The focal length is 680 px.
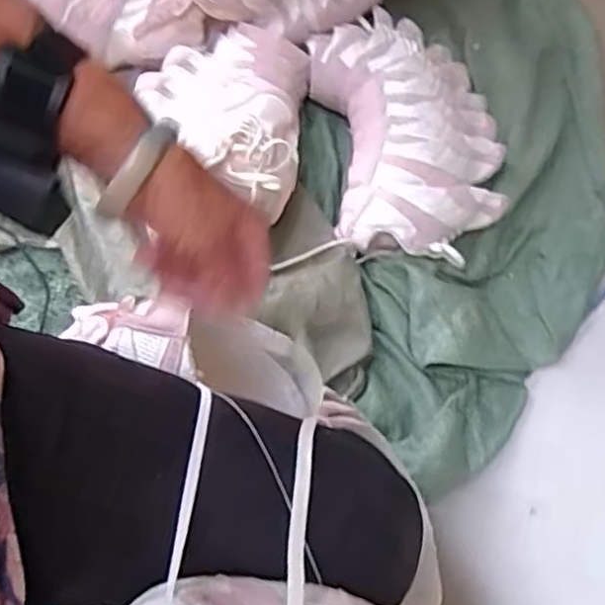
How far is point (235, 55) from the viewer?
93.2 cm

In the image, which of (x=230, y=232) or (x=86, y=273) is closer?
(x=230, y=232)

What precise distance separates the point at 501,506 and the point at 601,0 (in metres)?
1.06

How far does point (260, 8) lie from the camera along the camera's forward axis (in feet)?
3.04

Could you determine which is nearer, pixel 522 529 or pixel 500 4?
pixel 522 529

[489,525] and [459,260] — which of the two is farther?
[459,260]

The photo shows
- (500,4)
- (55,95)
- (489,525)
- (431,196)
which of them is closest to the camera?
(55,95)

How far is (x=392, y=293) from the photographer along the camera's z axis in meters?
0.85

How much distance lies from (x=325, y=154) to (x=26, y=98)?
2.257 ft

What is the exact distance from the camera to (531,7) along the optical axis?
1160 mm

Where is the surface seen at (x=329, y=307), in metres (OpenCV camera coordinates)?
(0.031, 0.006, 0.777)

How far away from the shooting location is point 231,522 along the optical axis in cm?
36.5

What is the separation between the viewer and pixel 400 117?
87.4 centimetres

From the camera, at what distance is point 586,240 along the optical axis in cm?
88.7

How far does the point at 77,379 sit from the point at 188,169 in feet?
0.50

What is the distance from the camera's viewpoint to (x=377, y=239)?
84.8cm

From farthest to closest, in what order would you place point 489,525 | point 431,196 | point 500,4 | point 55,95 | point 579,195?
point 500,4 > point 579,195 > point 431,196 > point 489,525 > point 55,95

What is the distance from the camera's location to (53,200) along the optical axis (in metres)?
0.36

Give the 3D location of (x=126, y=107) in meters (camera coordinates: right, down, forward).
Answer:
(-0.090, -0.100, 0.346)

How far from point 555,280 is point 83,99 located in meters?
0.68

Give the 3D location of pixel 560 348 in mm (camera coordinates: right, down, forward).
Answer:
(317, 57, 833)

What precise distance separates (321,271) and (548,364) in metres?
0.30

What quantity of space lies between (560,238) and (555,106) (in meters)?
0.25
